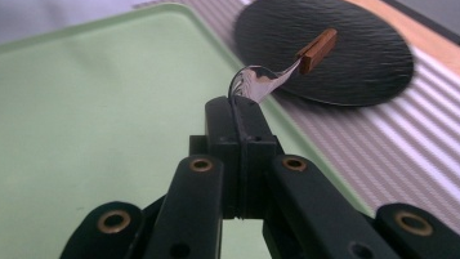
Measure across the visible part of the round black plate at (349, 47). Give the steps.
Physical span ≈ 20.6 cm
Opposite edges: (235, 19), (411, 78)
Span in the image = √((411 − 235)² + (78 − 19)²) = 186 px
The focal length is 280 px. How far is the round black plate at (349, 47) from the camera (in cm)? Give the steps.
Distance = focal length × physical span / span in the image = 280 × 20.6 / 186 = 31.0 cm
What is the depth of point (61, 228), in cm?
20.4
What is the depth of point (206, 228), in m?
0.051
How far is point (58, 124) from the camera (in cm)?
26.3
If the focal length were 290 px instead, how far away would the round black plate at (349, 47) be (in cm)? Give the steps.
Distance = focal length × physical span / span in the image = 290 × 20.6 / 186 = 32.1 cm
